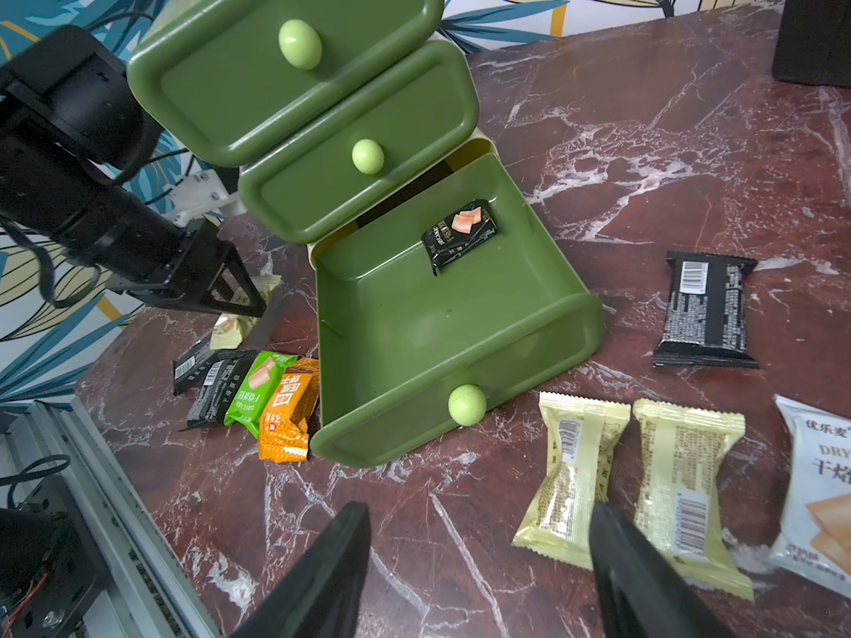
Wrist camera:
To avoid crossing, the arm entering from the image's left edge should take which object, the green knob near x=299, y=38 or the white packet near x=846, y=542?
The green knob
Scanning the photo from the right edge inward, does the green knob near x=299, y=38 show up earlier than the black packet near x=704, y=329?
No
To keep clear of the pale yellow packet near x=583, y=422, which way should the gripper head, left or right, from the camera's view?
Left
In a horizontally flipped copy of this image, which side of the white packet near x=846, y=542 would the pale yellow packet near x=583, y=422 be on, right or left?
Right
